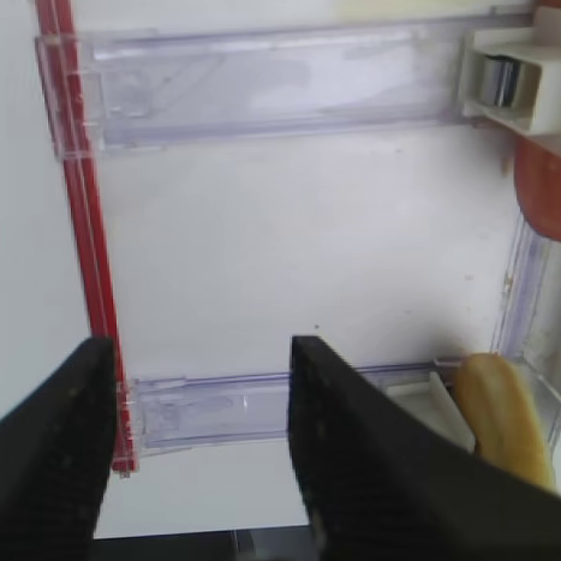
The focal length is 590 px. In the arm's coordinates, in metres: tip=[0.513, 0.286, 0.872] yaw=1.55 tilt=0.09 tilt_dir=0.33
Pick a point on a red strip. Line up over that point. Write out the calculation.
Red strip: pixel (84, 214)
Spot straight below the gripper: (190, 198)
Gap right in the picture ≈ -0.038 m
Gap up in the picture ≈ -0.006 m
Picture right, in the arm's axes = (cos(yaw), sin(yaw)) = (cos(1.55), sin(1.55)) = (0.021, 1.000)
Picture up, in the arm's axes = (-sin(yaw), cos(yaw)) = (-1.000, 0.021)
Move = gap right × picture right + gap up × picture up = -0.038 × (0.021, 1.000) + (-0.006) × (-1.000, 0.021) = (0.005, -0.038) m
New position = tip + move = (0.513, 0.286) + (0.005, -0.038) = (0.518, 0.248) m
Length of the move = √(0.005² + (-0.038)²) = 0.038 m
Lined up before moving (within 0.02 m)? 0.038 ≥ 0.02, so no
